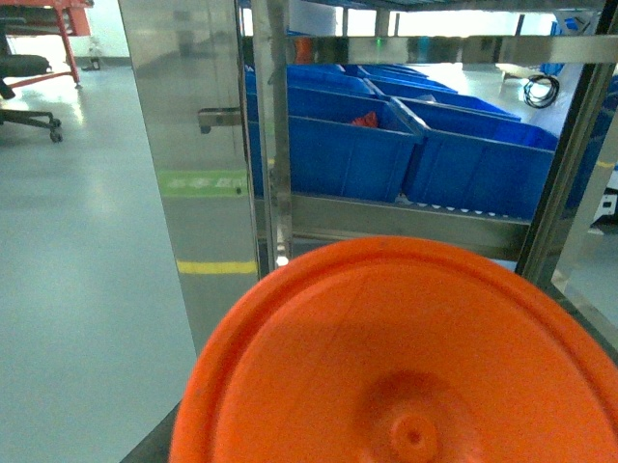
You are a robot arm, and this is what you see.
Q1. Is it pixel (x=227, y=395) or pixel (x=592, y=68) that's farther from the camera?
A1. Pixel (x=592, y=68)

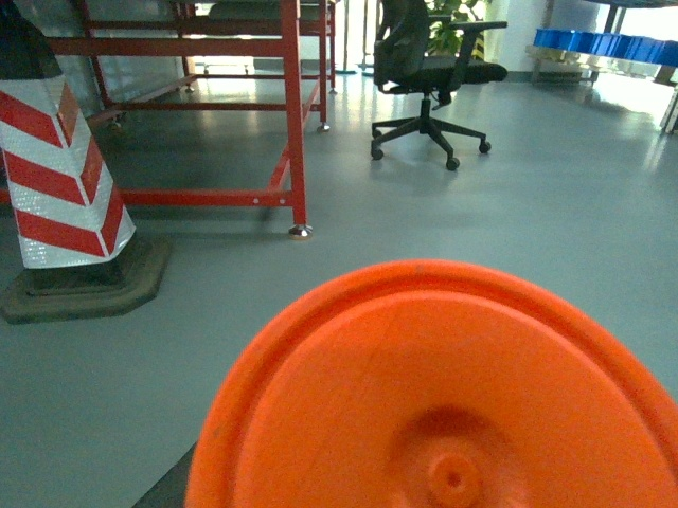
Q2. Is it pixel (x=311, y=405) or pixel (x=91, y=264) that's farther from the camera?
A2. Pixel (x=91, y=264)

